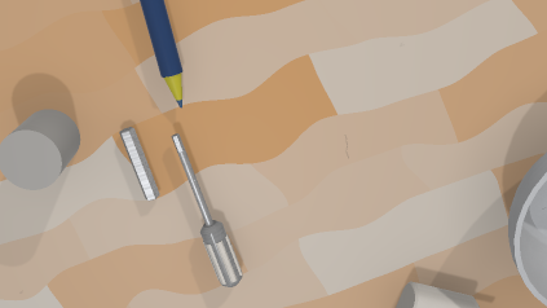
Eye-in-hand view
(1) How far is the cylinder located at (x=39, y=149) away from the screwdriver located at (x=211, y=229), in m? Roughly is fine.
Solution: The distance is about 0.11 m.
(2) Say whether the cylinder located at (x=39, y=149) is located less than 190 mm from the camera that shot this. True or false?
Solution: false
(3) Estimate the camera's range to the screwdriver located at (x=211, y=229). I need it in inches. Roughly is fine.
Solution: Maybe 14 in.
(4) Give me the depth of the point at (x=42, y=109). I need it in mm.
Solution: Roughly 332 mm from the viewpoint.
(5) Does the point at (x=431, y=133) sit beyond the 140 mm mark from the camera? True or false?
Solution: true
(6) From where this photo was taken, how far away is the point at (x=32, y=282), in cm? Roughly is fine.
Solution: Maybe 37 cm.
